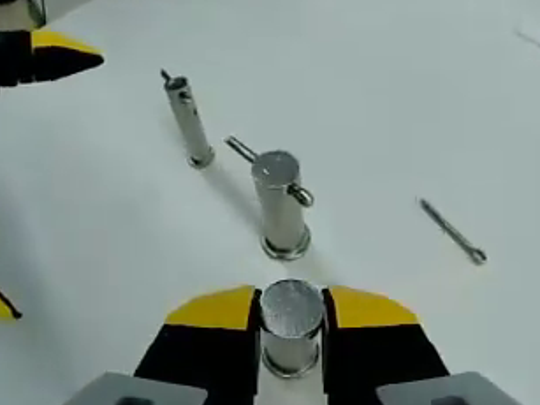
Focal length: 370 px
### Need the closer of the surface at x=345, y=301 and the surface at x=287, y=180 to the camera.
the surface at x=345, y=301

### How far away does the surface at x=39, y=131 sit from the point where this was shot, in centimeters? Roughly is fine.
approximately 27 cm

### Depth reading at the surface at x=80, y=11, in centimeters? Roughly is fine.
approximately 39 cm

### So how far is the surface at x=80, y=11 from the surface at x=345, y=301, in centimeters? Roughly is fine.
approximately 48 cm

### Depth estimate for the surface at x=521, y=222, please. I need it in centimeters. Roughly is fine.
approximately 19 cm

